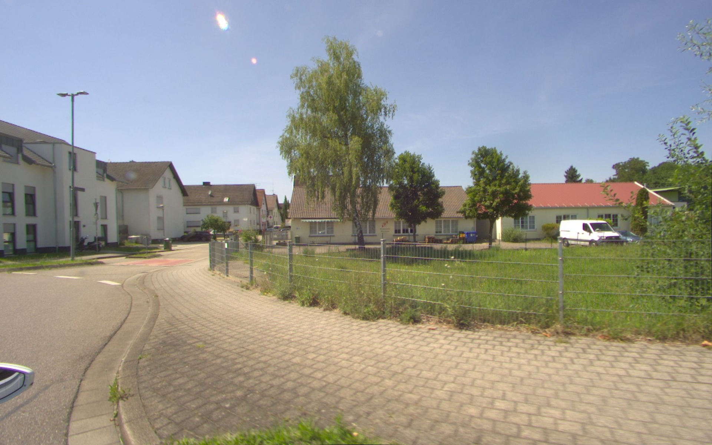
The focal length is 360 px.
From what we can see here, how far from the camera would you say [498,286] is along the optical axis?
12606 millimetres

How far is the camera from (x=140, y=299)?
7965mm

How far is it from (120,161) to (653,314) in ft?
195

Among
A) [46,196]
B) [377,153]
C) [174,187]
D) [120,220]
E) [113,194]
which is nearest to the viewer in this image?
[377,153]

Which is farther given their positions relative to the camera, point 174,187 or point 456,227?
point 174,187

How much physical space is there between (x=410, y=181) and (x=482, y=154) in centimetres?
656

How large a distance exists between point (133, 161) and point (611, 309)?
5878cm

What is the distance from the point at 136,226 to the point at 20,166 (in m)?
19.6

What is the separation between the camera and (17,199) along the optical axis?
27.0m

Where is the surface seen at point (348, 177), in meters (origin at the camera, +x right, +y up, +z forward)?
(-0.48, 2.79, 20.45)

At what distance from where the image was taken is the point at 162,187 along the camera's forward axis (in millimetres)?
49737

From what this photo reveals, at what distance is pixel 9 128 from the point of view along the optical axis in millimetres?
31063

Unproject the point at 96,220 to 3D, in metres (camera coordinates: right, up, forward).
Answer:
(-23.89, 0.82, 33.50)

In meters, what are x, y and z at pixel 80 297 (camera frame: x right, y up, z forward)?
(-6.19, -1.47, 8.15)

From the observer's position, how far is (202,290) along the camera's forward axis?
884 cm

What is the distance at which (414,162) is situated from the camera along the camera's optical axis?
29.1 meters

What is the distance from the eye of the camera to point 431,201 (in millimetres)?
28731

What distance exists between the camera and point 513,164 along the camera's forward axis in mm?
29033

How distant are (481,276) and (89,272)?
15.1 meters

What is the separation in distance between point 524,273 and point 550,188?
35575mm

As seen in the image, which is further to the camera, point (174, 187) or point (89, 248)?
point (174, 187)

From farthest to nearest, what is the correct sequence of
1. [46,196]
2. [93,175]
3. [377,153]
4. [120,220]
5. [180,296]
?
[120,220], [93,175], [46,196], [377,153], [180,296]

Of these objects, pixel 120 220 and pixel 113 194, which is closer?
pixel 113 194
